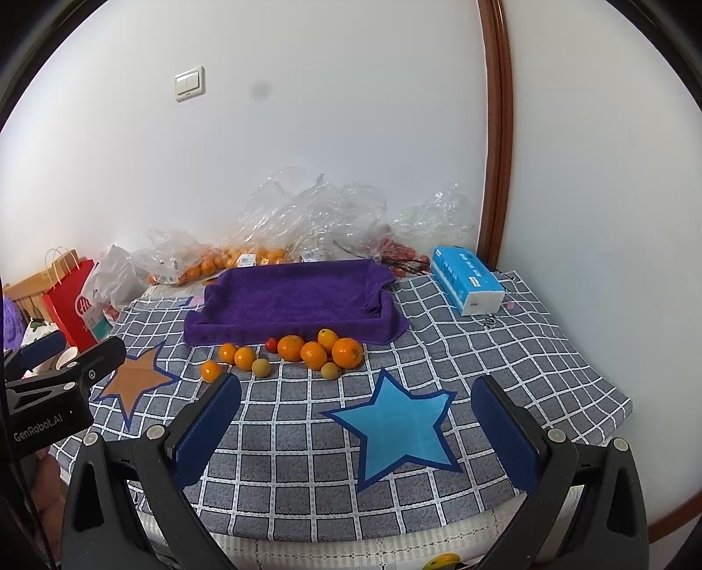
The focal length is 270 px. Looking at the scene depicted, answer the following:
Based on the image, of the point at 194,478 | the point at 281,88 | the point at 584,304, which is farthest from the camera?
the point at 281,88

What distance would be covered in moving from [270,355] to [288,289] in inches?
7.15

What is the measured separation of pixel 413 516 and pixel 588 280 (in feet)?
1.60

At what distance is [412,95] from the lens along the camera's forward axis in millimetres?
514

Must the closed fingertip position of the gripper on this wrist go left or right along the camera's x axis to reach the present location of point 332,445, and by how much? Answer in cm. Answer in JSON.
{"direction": "left", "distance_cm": 2.7}

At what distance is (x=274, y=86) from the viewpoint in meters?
0.47

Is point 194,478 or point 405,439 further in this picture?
point 405,439

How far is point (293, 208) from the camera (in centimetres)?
60.7

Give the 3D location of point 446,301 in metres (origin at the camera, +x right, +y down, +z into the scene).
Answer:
(0.165, 0.005, 0.477)

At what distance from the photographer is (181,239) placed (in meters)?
0.52

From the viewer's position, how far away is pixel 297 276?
56.8 centimetres

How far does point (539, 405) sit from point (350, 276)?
42.6 centimetres

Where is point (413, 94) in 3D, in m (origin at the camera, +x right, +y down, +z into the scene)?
(0.141, -0.500, 0.512)

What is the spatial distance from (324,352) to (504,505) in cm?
30.4

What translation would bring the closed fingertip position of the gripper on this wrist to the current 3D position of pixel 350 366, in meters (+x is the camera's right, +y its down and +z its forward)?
(-0.009, 0.057, 0.235)

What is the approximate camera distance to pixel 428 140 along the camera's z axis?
22.89 inches

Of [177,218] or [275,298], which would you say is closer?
[275,298]

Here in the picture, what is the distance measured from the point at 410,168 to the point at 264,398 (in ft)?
1.99

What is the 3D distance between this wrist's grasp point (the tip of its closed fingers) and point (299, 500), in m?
0.20

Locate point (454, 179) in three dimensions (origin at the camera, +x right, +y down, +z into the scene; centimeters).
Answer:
(26.3, -31.7, 64.2)

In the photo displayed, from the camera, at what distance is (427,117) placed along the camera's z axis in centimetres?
54.8

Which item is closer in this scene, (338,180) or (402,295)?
(402,295)

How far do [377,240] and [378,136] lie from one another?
10.72 inches

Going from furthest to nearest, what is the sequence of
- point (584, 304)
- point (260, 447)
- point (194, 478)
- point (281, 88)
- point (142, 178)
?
point (142, 178) > point (281, 88) > point (584, 304) > point (260, 447) > point (194, 478)

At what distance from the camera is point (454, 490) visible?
21.9cm

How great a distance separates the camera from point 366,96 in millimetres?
513

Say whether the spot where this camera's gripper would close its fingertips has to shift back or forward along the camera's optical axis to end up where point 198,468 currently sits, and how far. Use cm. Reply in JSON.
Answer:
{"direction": "back", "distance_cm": 6.4}
